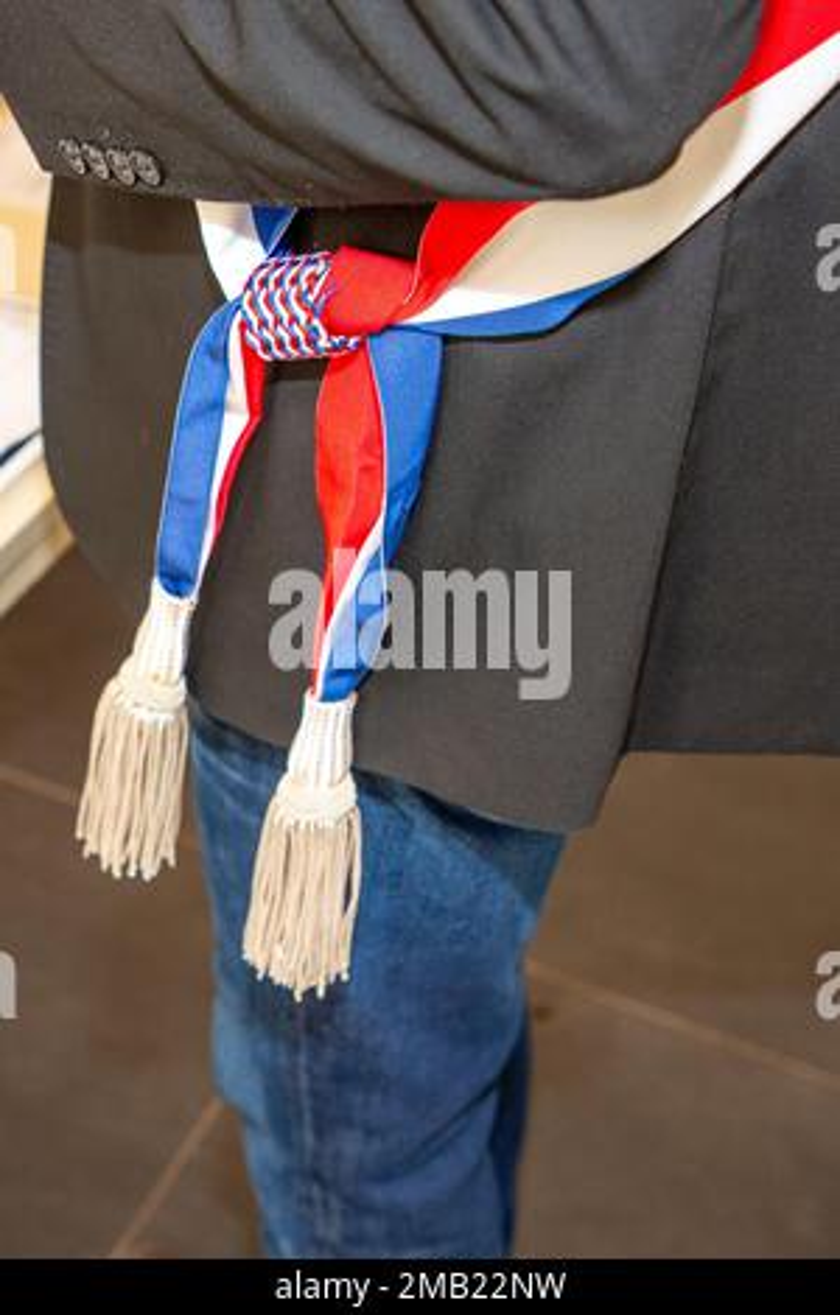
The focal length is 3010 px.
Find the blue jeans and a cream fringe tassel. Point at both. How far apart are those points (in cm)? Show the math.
Blue jeans: pixel (379, 1039), depth ≈ 151.9 cm
Cream fringe tassel: pixel (309, 860), depth ≈ 137.3 cm
Difference across the image ≈ 10.5 cm
Depth difference = 151.9 - 137.3 = 14.6 cm
Distance = √(difference across the image² + depth difference²) = √(10.5² + 14.6²) = 18.0 cm
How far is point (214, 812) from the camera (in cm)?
148.1
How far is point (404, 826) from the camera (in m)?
1.43
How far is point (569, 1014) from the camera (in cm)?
218.7
